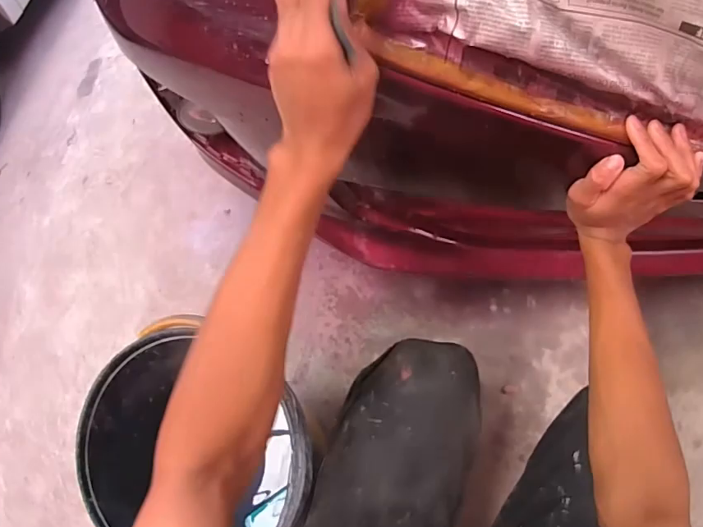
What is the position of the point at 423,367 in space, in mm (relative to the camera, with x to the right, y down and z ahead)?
(76, 111, 528)

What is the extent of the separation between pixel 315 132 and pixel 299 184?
40 millimetres

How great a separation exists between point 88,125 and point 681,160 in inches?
58.81

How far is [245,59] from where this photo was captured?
0.43 meters

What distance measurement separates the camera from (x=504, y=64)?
0.36m

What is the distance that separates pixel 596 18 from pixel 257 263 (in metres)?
0.30

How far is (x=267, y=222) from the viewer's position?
0.37m

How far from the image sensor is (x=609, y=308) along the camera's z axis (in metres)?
0.41

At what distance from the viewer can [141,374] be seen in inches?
25.55

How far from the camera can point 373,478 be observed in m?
0.47

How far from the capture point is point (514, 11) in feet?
1.00

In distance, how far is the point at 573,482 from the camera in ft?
1.55

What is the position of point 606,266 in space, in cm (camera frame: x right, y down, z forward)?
(24.0, 0.0, 43.8)

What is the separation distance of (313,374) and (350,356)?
0.243 ft

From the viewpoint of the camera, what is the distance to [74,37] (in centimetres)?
147.1

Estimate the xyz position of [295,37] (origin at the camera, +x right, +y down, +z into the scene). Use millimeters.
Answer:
(-41, -160, 332)
